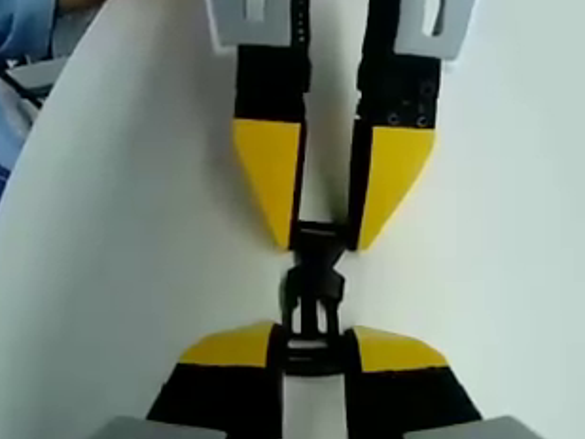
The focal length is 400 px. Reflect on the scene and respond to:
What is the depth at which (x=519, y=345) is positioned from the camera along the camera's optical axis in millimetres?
127

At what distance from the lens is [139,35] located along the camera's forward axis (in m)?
0.213

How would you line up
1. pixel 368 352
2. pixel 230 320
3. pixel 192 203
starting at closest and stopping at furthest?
pixel 368 352 → pixel 230 320 → pixel 192 203

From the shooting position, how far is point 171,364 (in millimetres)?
131

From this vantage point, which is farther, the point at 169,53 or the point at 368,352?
the point at 169,53

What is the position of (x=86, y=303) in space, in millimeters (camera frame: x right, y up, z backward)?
(-81, -36, -140)

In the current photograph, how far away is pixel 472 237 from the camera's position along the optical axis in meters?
0.148

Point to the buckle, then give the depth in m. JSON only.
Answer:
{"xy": [313, 296], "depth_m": 0.136}

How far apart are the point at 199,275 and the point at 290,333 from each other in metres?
0.041

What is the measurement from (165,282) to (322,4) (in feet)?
0.607

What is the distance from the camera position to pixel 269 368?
3.60 inches

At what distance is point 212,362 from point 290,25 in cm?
9.4

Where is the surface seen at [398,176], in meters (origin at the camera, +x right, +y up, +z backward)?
(0.034, 0.013, -0.125)

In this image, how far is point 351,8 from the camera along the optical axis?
0.217 metres

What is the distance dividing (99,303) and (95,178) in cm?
5.9

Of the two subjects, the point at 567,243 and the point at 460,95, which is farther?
the point at 460,95

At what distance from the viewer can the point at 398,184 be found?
0.126 metres

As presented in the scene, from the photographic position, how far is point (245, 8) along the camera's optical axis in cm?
10.4
